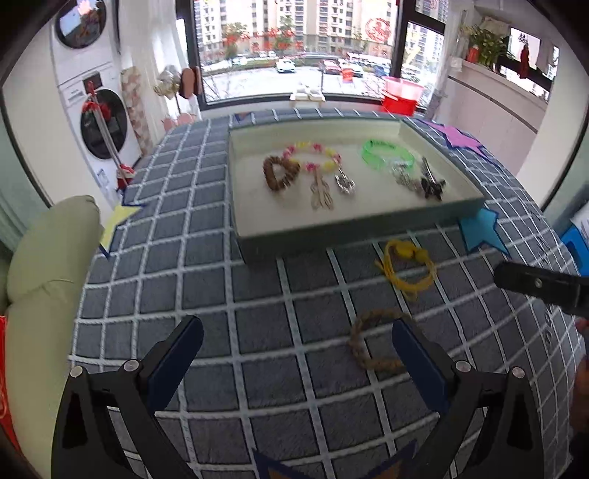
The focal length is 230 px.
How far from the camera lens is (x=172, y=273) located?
0.580 feet

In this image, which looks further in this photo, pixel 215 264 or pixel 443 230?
pixel 443 230

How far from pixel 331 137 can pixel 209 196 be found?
202 mm

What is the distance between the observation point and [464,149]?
1.154 ft

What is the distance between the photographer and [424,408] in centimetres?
11.2

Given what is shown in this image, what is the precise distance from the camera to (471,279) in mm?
173

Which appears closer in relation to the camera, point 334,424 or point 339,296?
point 334,424

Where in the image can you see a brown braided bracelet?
(371,342)

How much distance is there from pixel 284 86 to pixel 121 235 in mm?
2013

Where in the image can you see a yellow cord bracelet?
[406, 267]

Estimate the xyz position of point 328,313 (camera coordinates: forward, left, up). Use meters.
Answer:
(0.159, -0.023, -0.044)

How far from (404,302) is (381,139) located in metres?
0.283

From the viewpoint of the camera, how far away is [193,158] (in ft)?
0.957

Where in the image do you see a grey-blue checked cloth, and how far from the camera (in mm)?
(257,294), 167 mm

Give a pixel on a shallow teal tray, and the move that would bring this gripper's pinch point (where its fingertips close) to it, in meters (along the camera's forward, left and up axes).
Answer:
(368, 224), offset (0.047, -0.058, 0.057)

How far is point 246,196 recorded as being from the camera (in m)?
0.229

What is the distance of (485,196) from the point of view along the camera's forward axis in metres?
0.200

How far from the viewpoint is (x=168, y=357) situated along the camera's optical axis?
0.071 meters

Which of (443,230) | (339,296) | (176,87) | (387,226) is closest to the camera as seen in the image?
(339,296)

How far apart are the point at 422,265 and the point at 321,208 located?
0.110 m

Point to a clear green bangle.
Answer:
(386, 154)

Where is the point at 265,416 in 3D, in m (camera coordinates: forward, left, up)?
(0.115, 0.020, -0.104)
